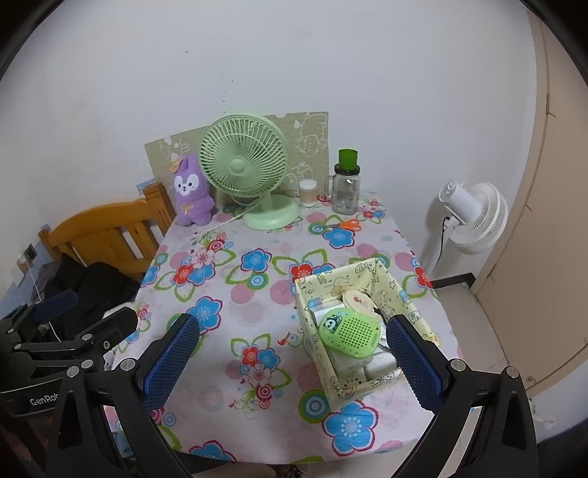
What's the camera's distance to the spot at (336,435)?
about 253 mm
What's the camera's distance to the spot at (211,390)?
about 320 mm
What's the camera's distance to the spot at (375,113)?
about 585 mm
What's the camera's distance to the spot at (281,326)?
about 412 mm
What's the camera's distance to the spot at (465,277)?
about 1223 mm
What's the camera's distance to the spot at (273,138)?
about 439 mm
